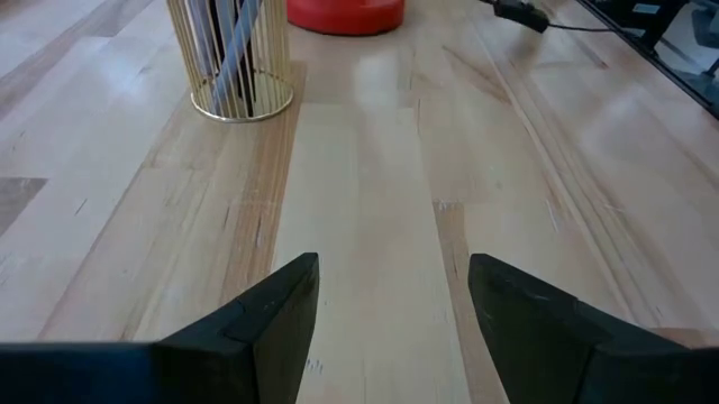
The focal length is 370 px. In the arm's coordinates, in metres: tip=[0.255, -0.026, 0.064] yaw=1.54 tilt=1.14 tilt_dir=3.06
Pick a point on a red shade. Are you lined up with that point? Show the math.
Red shade: pixel (318, 20)
Going straight down, the gripper lands at: (369, 369)
Offset right in the image ≈ -0.053 m
Offset up in the image ≈ 0.343 m
Image right, in the arm's axes = (cos(yaw), sin(yaw)) = (cos(1.54), sin(1.54)) = (0.031, 1.000)
Image up, in the arm's axes = (-sin(yaw), cos(yaw)) = (-1.000, 0.031)
Move = offset right × image right + offset up × image up = -0.053 × (0.031, 1.000) + 0.343 × (-1.000, 0.031) = (-0.345, -0.042) m
Goal = tip + move = (0.255, -0.026) + (-0.345, -0.042) = (-0.090, -0.068) m
Distance to move = √((-0.345)² + (-0.042)²) = 0.348 m
Lined up (within 0.02 m)? 0.348 ≥ 0.02, so no
